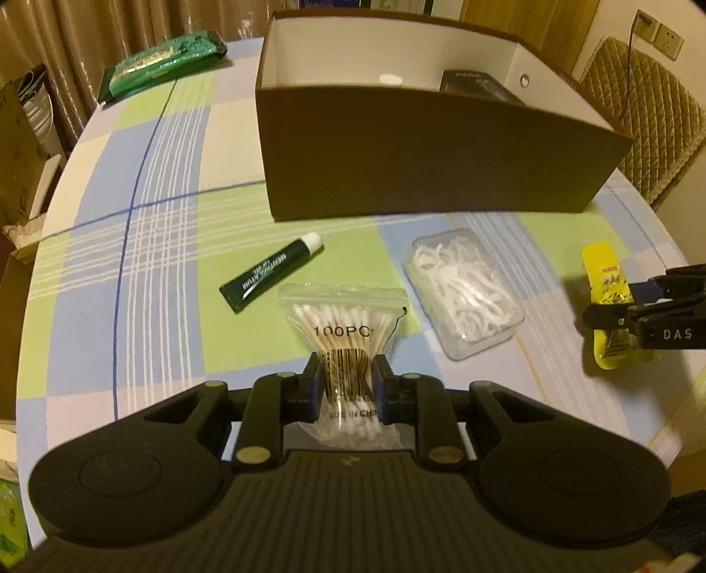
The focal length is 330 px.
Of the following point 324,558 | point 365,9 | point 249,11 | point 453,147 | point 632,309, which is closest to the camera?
point 324,558

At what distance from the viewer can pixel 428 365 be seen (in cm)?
20.8

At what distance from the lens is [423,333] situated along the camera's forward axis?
221 mm

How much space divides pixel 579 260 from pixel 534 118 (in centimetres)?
15.6

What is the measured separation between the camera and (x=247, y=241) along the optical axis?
25.1 centimetres

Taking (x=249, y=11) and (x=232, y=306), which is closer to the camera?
(x=232, y=306)

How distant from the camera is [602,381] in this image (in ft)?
0.662

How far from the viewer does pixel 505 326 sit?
19.9 cm

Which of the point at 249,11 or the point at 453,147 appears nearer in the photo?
the point at 453,147

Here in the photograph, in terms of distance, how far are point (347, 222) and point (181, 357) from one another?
6.52 inches

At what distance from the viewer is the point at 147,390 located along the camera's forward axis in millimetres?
180

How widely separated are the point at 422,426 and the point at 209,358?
0.168 metres

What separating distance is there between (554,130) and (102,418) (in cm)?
39.3

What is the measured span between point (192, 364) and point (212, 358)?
15 mm

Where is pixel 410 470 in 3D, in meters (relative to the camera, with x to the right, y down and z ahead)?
(0.012, 0.037, 0.057)

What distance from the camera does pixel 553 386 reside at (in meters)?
0.201

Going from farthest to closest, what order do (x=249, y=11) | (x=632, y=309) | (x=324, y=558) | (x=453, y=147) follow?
(x=249, y=11) → (x=453, y=147) → (x=632, y=309) → (x=324, y=558)

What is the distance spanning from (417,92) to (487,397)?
172 millimetres

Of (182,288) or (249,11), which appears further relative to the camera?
(249,11)

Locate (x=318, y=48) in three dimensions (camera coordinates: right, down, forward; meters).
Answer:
(-0.040, -0.293, 0.334)

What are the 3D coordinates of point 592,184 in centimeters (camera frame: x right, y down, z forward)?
(24.9, -10.2, 26.0)

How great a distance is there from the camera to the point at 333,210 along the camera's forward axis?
0.262 metres

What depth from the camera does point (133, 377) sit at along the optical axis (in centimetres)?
18.3
